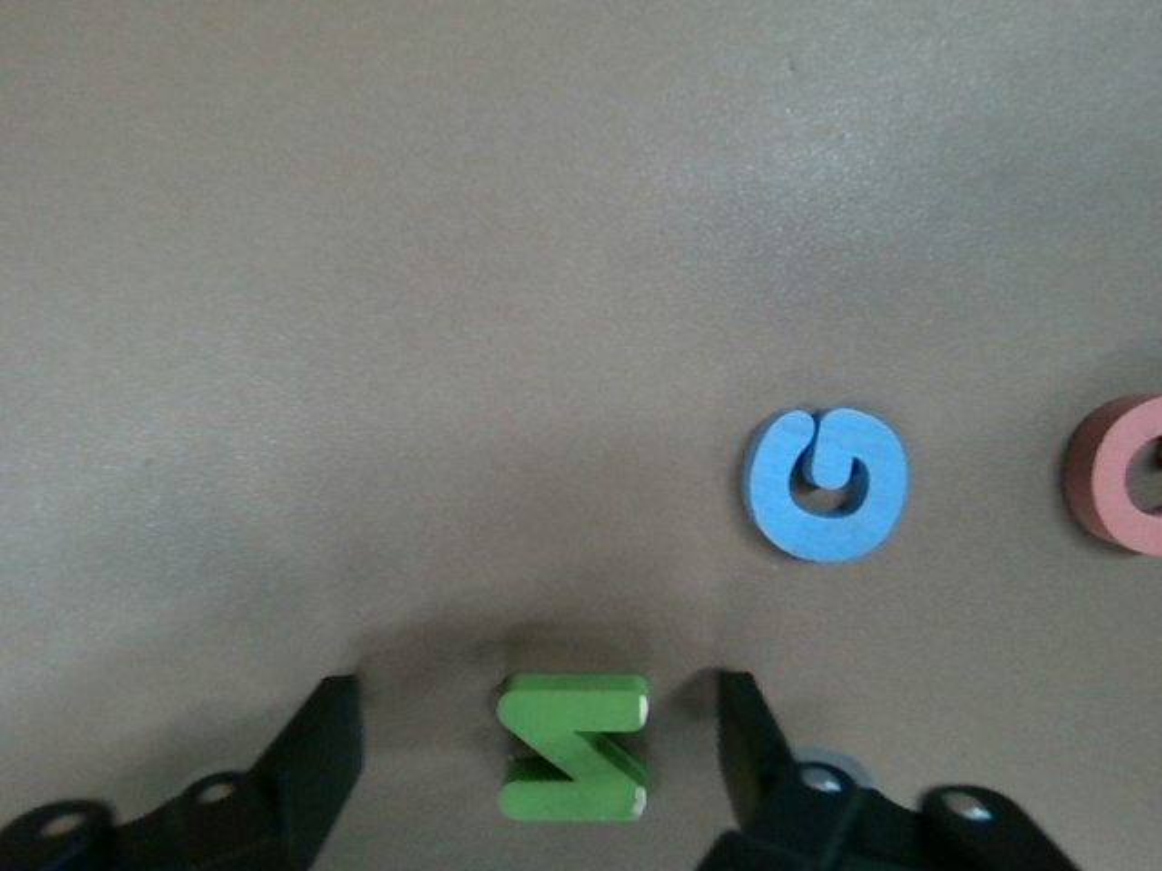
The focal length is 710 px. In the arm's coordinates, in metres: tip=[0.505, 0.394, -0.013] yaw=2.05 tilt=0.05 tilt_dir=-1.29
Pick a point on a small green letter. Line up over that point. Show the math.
Small green letter: pixel (583, 779)
Spot straight below the gripper: (538, 693)
Error right in the image ~ 0.011 m
Error up in the image ~ -0.011 m
Image right, in the arm's axes = (cos(yaw), sin(yaw)) = (cos(2.05), sin(2.05)) = (-0.461, 0.887)
Image up, in the arm's axes = (-sin(yaw), cos(yaw)) = (-0.887, -0.461)
Move = error right * image right + error up * image up = 0.011 * (-0.461, 0.887) + (-0.011) * (-0.887, -0.461) = (0.005, 0.015) m
Goal = tip + move = (0.505, 0.394) + (0.005, 0.015) = (0.510, 0.409) m
Length of the move = sqrt(0.005**2 + 0.015**2) = 0.016 m
Already lined up (within 0.02 m)? 0.016 < 0.02, so yes
